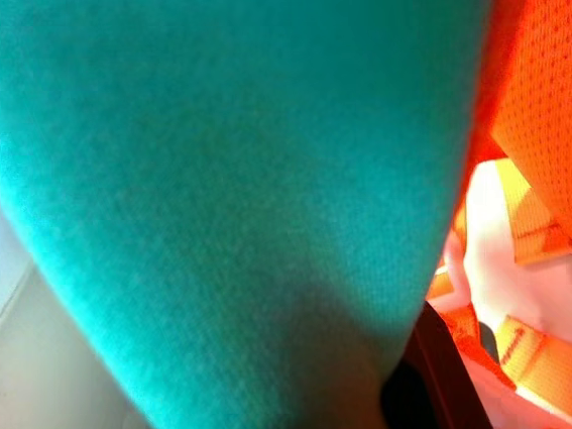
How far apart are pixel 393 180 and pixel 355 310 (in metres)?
0.020

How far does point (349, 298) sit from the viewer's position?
2.35 inches

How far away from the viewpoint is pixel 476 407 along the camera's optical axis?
0.205 feet

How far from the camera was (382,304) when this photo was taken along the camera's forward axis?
62 mm

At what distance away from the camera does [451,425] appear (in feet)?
0.211

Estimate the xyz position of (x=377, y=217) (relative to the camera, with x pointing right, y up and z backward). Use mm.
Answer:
(13, 0, -58)

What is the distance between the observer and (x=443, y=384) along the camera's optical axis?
2.47 inches

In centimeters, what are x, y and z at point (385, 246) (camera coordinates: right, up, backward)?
(1.5, -0.5, -5.9)

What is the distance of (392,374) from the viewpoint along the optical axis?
0.065 m

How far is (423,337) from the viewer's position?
0.217 feet

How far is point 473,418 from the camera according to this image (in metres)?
0.061

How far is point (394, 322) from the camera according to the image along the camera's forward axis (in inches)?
2.48

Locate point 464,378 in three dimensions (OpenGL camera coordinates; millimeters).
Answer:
(29, -27, -65)
